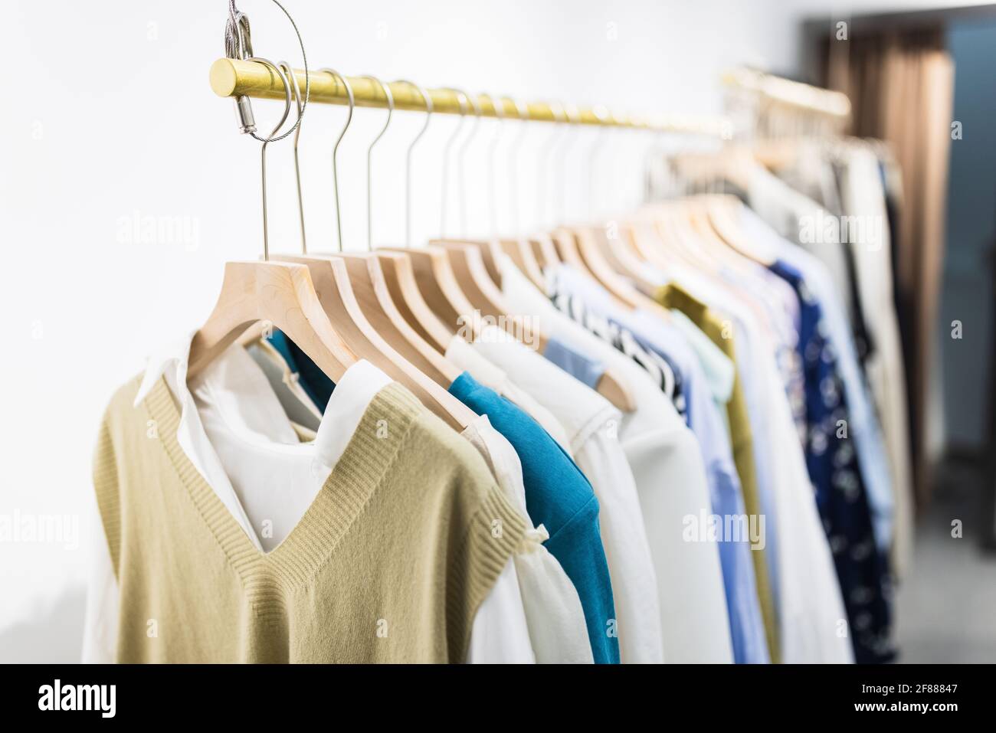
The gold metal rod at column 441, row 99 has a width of 0.03 m.
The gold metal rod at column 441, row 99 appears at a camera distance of 1.93 m.
